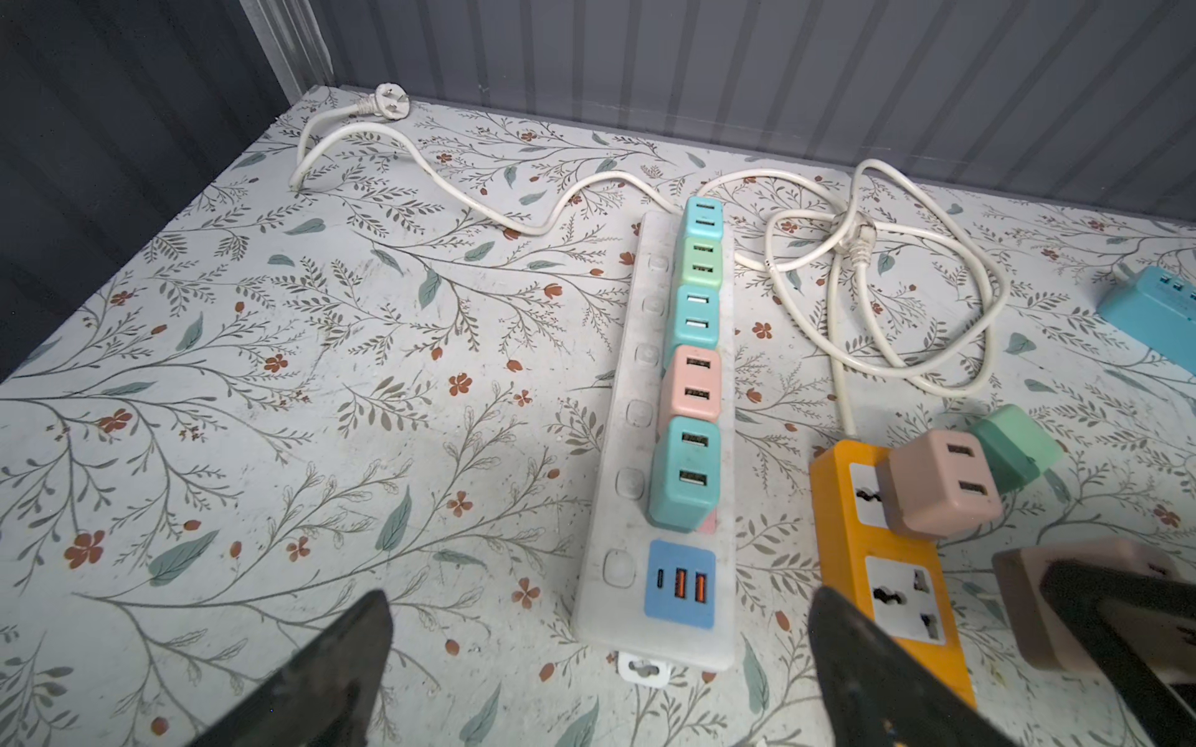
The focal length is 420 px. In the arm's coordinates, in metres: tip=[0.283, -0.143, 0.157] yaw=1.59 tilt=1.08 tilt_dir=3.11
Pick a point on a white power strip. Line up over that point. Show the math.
White power strip: pixel (612, 624)
Spot straight below the gripper: (573, 650)
Error right in the image ≈ 0.017 m
Error up in the image ≈ 0.009 m
Image right, in the arm's axes = (cos(yaw), sin(yaw)) = (cos(1.59), sin(1.59)) = (-0.019, 1.000)
Image up, in the arm's axes = (-sin(yaw), cos(yaw)) = (-1.000, -0.019)
Move = error right × image right + error up × image up = 0.017 × (-0.019, 1.000) + 0.009 × (-1.000, -0.019) = (-0.009, 0.017) m
New position = tip + move = (0.283, -0.143) + (-0.009, 0.017) = (0.274, -0.126) m
Distance to move = √((-0.009)² + 0.017²) = 0.019 m
Lined up before moving (within 0.02 m)? 0.019 < 0.02, so yes
